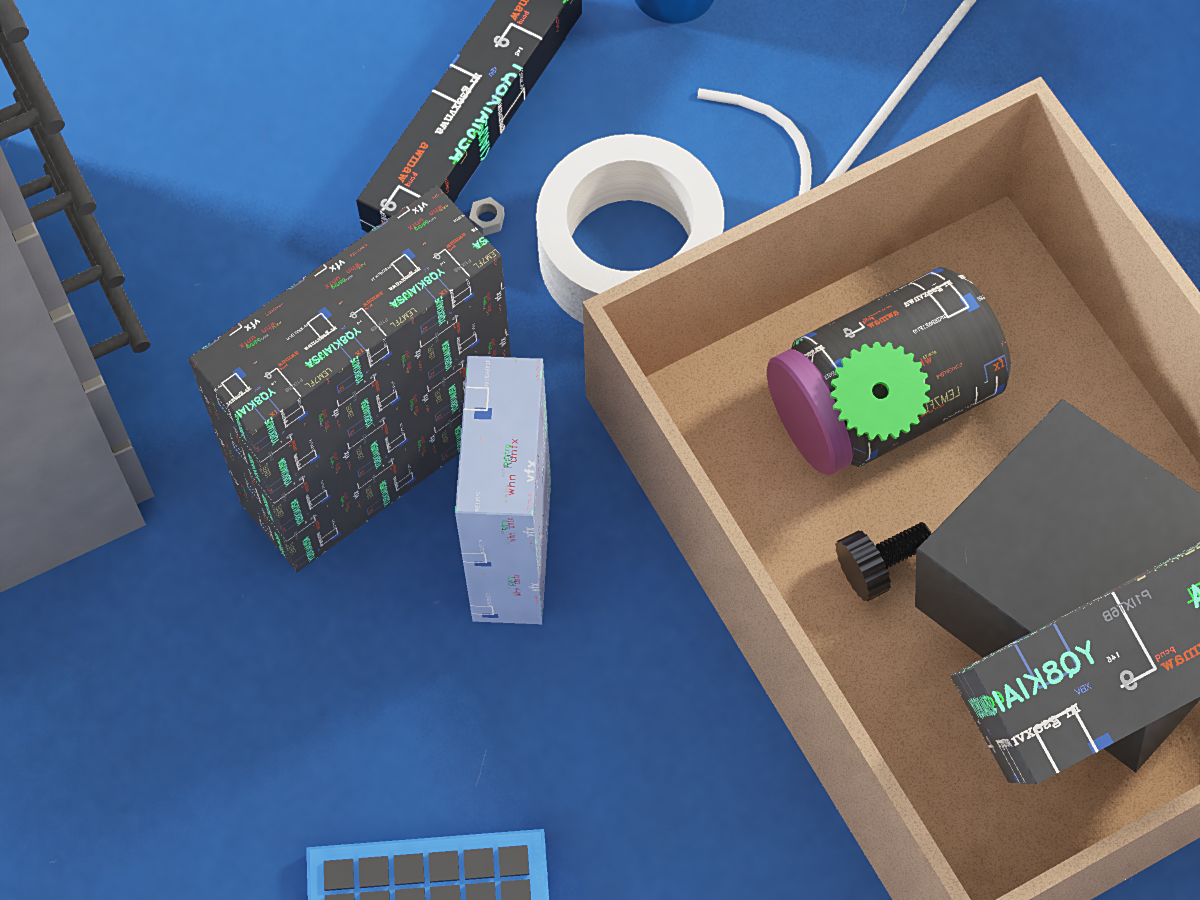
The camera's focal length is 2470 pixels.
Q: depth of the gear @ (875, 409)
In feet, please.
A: 4.5
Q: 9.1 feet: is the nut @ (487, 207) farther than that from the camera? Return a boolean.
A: false
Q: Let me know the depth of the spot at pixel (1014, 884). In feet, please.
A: 4.4
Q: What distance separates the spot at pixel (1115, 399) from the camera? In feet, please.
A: 4.8
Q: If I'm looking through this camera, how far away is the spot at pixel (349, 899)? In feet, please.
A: 4.4
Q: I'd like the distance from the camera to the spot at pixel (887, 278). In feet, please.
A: 4.9
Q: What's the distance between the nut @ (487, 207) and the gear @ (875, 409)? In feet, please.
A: 1.0
